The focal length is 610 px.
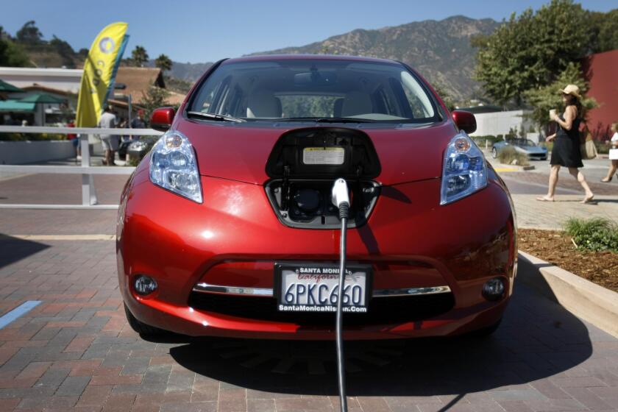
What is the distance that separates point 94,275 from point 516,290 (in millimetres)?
3313

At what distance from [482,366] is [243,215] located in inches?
59.5

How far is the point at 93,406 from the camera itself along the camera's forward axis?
254cm

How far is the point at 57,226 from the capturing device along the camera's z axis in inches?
280

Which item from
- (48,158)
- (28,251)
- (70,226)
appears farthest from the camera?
(48,158)

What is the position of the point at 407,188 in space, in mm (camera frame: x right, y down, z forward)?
(443, -77, 2723)

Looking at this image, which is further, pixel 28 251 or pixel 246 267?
pixel 28 251

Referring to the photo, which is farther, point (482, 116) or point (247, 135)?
point (482, 116)

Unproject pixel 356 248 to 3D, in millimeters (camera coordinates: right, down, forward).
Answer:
(196, 175, 2518)

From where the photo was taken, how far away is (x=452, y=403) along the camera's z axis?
2.67 meters

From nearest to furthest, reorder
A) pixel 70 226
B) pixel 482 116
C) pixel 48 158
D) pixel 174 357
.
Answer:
pixel 174 357, pixel 70 226, pixel 48 158, pixel 482 116

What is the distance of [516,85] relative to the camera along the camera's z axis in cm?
4875

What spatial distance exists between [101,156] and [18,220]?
18.9 meters

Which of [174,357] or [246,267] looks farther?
[174,357]

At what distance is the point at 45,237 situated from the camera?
20.8 ft

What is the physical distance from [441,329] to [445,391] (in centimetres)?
33

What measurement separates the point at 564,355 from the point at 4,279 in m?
3.99

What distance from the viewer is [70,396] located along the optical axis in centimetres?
265

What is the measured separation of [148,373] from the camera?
2.93 metres

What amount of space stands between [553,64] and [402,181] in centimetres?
5047

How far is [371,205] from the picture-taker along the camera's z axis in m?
2.66

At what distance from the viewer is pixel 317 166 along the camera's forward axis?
109 inches

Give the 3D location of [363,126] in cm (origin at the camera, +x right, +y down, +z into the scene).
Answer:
(28, -41, 315)
